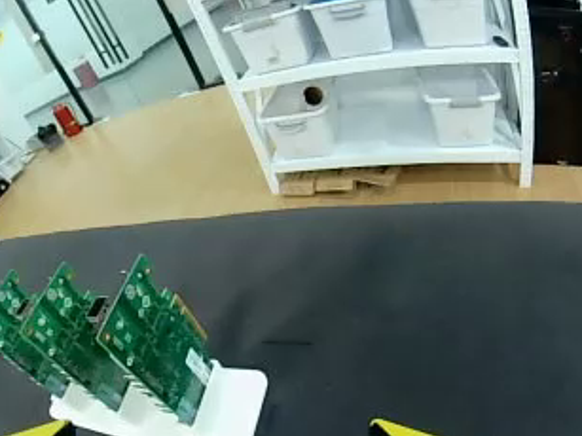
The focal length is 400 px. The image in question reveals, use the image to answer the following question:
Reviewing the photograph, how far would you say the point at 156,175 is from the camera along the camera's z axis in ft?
7.944

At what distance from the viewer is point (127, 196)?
2.341m

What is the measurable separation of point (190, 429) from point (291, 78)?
1355mm

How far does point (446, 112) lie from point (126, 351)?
4.806ft

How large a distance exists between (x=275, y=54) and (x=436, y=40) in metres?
0.586

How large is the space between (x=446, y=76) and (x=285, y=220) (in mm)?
1377

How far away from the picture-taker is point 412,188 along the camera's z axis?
5.292 feet

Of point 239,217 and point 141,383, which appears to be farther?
point 239,217

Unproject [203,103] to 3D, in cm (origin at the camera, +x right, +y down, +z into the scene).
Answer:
(-70.6, -99.0, 324.9)

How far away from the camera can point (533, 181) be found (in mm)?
1479

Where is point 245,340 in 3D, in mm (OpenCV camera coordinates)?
(-39, 108, 340)

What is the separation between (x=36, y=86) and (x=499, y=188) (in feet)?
15.026

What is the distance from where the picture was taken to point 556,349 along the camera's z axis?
0.813ft

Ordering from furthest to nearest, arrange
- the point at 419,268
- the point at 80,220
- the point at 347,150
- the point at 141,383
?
1. the point at 80,220
2. the point at 347,150
3. the point at 419,268
4. the point at 141,383

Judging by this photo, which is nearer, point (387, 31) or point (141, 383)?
point (141, 383)

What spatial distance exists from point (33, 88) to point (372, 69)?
417.3 cm

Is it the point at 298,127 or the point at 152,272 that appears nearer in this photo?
the point at 152,272

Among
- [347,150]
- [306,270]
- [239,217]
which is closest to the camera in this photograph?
[306,270]

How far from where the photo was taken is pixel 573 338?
0.818ft

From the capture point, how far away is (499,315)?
0.288 meters

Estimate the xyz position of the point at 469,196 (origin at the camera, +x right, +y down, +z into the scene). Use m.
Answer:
(0.715, -0.109, 1.499)

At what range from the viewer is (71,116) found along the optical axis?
3.954 m

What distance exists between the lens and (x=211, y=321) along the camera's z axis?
369 millimetres
